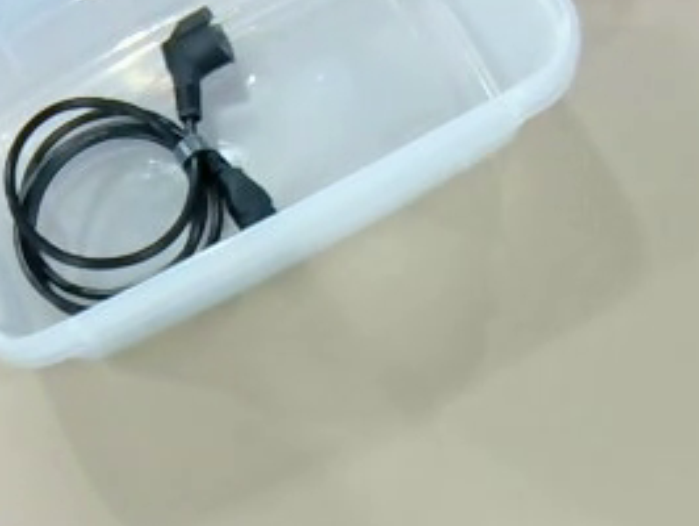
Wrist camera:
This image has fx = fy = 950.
Depth to the spot at pixel <35, 461>, please. Reply in plain English.

Relative to the camera, the spot at pixel <35, 461> sits at a depth of 51.7 centimeters.

What's the distance to the spot at pixel <14, 95> from the camera position? Reply in plain English.

The range from the camera to the spot at pixel <14, 95> is 54.7 centimeters.

How far is the spot at pixel <90, 461> from me, looking through this camera? Reply in plain English.

The depth of the spot at pixel <90, 461> is 51.5 centimeters.

